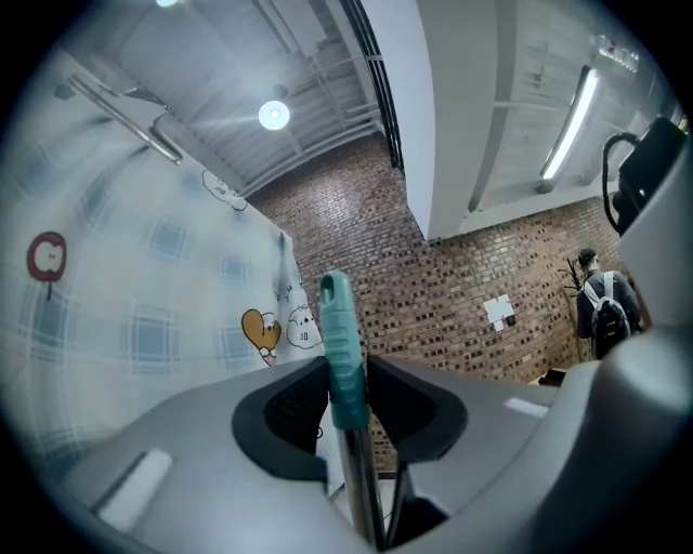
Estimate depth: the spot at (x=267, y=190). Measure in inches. Somewhere near 131.1 in.
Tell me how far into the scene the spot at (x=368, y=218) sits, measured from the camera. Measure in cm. About 212.1 cm from the camera.
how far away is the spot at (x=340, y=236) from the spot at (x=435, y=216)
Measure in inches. roughly 47.7 in
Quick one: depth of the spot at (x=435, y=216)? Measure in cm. I'd say 136.9 cm.
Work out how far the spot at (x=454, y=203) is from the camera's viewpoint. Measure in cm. 120.5 cm, roughly.
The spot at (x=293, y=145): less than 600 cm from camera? yes
